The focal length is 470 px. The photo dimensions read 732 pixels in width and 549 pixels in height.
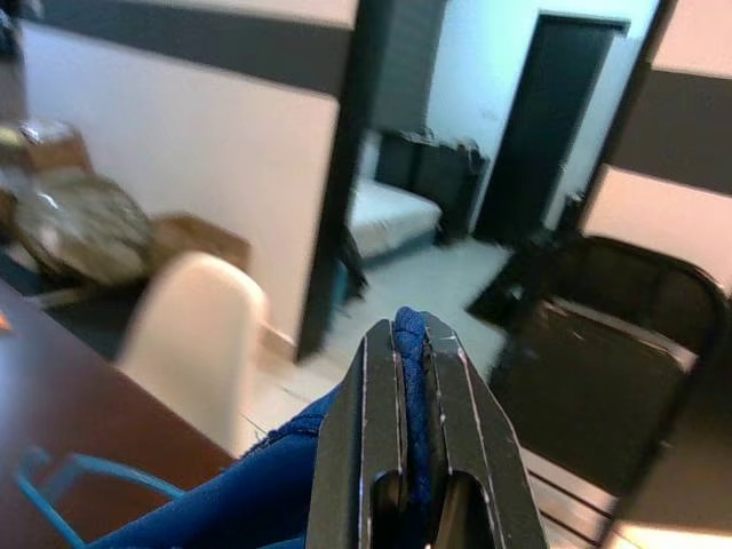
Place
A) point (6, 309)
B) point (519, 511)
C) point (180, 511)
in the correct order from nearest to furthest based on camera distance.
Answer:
point (519, 511), point (180, 511), point (6, 309)

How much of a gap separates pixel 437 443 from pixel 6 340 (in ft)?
2.405

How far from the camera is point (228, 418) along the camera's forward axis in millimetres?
712

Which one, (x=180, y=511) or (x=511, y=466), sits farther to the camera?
(x=180, y=511)

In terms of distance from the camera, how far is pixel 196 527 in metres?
0.094

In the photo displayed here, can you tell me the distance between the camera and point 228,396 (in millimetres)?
717

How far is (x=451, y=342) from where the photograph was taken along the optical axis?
0.086 meters

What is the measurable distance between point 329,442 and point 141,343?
2.946 ft

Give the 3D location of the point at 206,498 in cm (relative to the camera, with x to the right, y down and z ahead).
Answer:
(-3.4, 4.7, 9.7)

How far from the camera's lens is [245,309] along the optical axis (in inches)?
28.78

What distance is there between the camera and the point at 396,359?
0.272 ft

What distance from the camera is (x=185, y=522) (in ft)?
0.312

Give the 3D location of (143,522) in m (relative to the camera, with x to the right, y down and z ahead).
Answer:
(-0.049, 0.054, 0.101)

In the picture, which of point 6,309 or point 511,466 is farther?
point 6,309

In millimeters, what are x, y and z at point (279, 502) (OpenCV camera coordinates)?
(-18, 45, 91)

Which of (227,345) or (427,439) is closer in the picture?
(427,439)

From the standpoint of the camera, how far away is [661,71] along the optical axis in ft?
3.322

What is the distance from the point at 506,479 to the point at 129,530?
3.36 inches

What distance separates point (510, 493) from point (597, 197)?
1238mm

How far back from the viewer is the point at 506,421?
7.0cm

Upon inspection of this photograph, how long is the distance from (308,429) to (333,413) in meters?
0.018

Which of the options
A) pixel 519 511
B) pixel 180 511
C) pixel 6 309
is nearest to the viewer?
pixel 519 511

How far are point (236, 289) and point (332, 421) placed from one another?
0.714 meters
